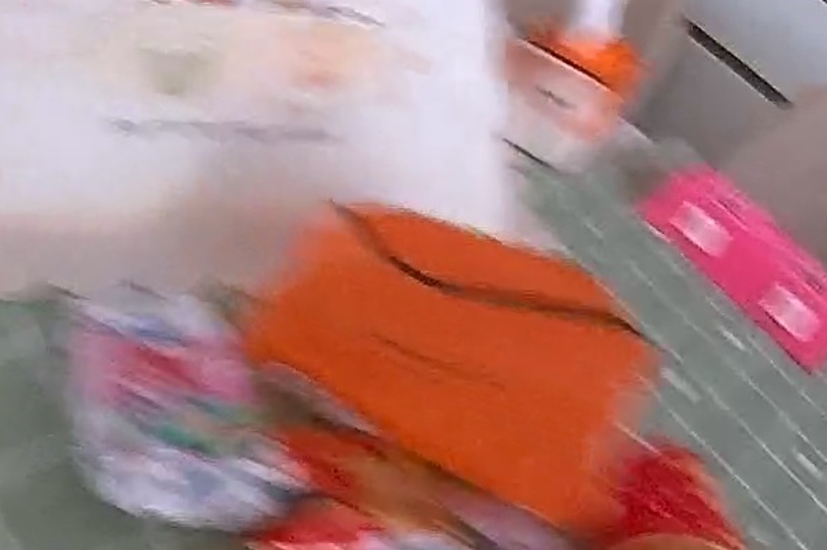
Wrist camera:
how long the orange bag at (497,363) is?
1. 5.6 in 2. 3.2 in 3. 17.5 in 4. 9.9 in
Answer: 1. 5.6 in
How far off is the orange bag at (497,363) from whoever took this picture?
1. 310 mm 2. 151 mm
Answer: 1. 310 mm
